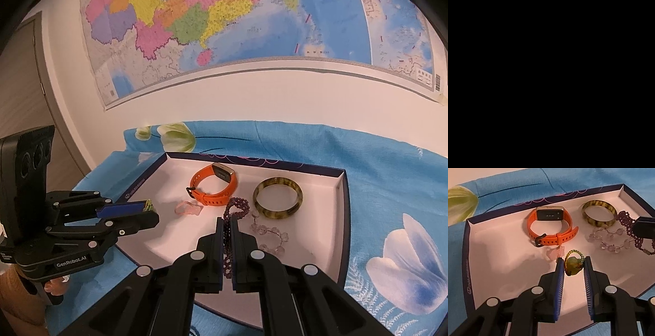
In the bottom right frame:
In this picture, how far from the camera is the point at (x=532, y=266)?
7.4 inches

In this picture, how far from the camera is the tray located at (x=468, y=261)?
6.7 inches

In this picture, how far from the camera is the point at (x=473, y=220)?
8.0 inches

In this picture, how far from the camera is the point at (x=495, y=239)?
8.3 inches

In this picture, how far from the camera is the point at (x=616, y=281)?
6.7 inches

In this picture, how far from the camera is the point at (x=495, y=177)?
9.8 inches

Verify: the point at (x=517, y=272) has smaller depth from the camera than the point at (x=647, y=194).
yes

